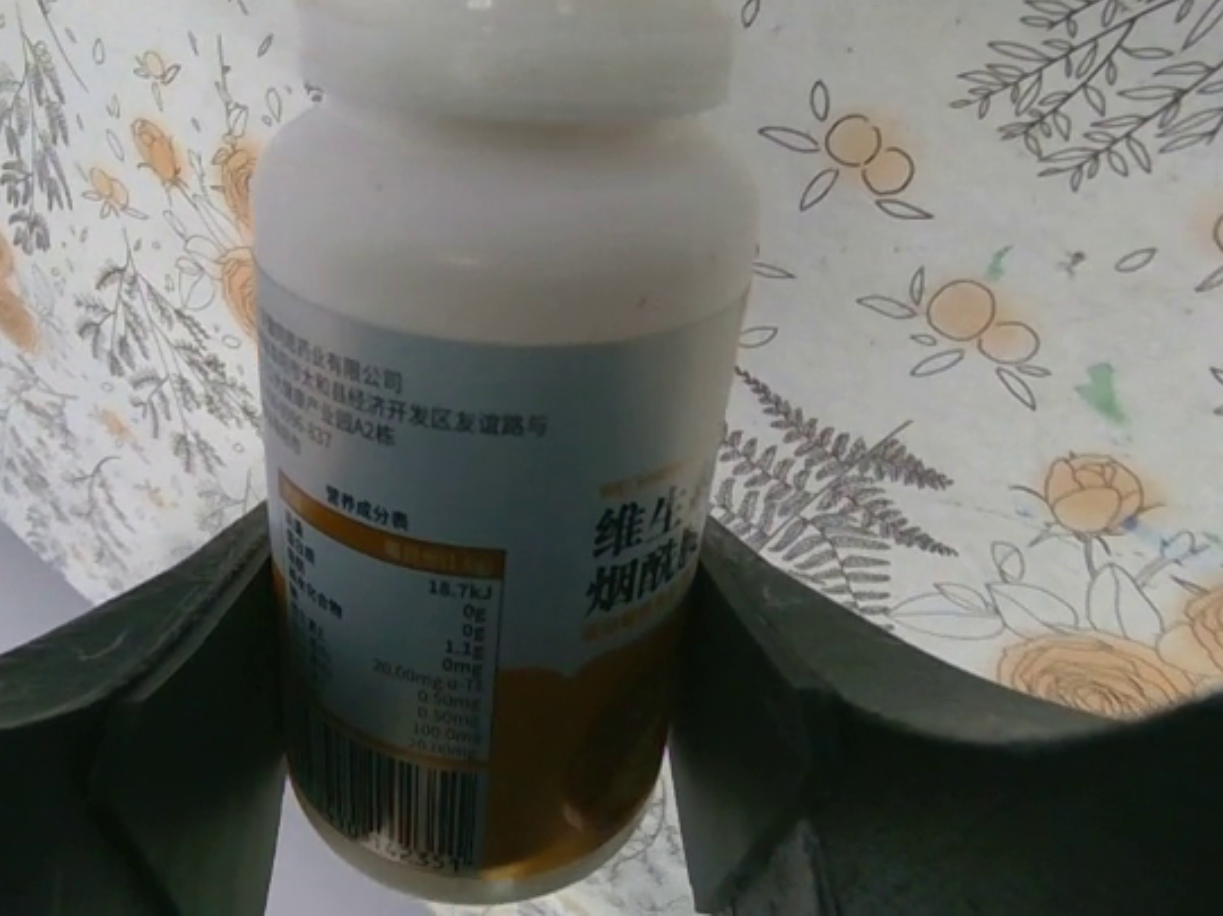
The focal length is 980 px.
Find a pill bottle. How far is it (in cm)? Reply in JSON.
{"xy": [507, 202], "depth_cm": 7.8}
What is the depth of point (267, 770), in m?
0.114
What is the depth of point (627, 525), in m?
0.092
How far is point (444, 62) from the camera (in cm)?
7.5
